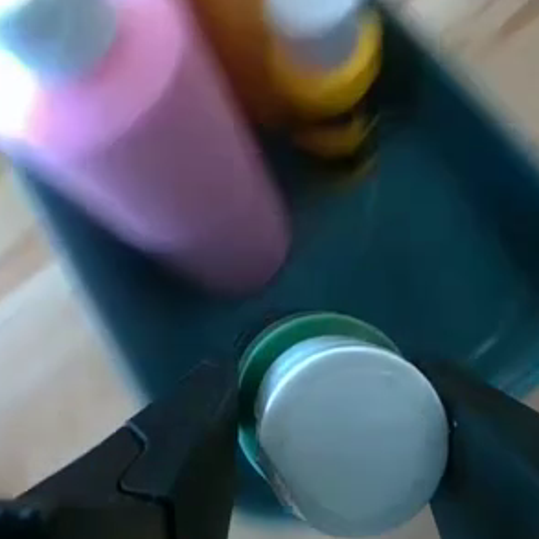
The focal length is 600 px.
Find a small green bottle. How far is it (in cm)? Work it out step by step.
Location: (341, 418)
Opposite edges: (270, 488), (405, 360)
Size in pixels = sqrt((405 - 270)^2 + (488 - 360)^2) = 186 px
Real size: about 2.6 cm
Depth = focal length * real size / size in pixels = 600 * 2.6 / 186 = 8.4 cm
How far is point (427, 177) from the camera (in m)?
0.245
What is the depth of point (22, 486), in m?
0.251
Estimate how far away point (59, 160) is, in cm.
12.7
